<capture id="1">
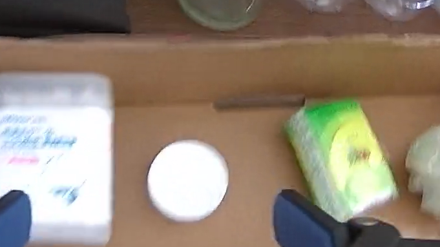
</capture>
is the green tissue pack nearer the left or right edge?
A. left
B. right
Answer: B.
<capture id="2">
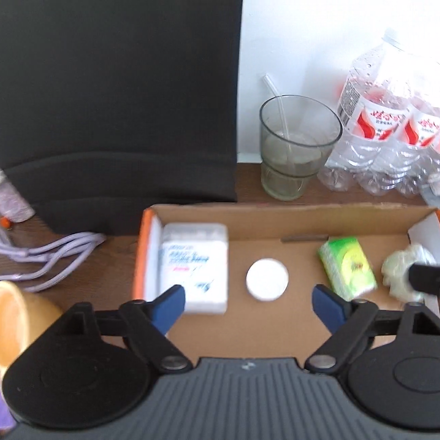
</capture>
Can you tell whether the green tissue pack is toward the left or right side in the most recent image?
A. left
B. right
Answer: B.
